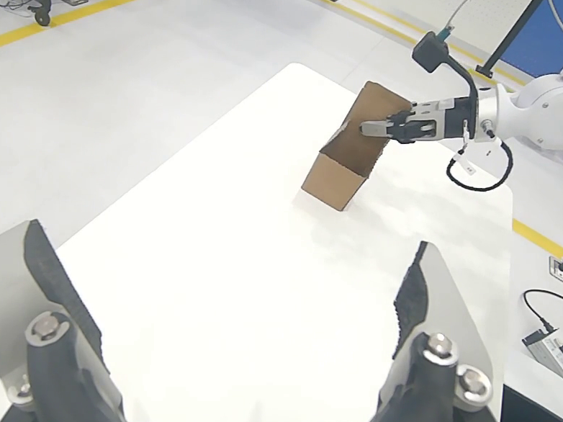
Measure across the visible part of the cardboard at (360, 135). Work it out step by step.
Real span ≈ 19.5 cm
Endpoints: (321, 200), (388, 90)
Span in pixels = √((388 − 321)² + (200 − 90)²) = 129 px
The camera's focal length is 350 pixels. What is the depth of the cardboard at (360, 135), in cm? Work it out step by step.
Distance from the camera = focal length × real span ÷ span in pixels = 350 × 19.5 ÷ 129 = 52.9 cm
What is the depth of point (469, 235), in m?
0.63
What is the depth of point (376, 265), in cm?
53.7
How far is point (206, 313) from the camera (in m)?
0.42
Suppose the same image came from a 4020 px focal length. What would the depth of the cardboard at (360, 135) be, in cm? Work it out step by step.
Distance from the camera = focal length × real span ÷ span in pixels = 4020 × 19.5 ÷ 129 = 607.7 cm
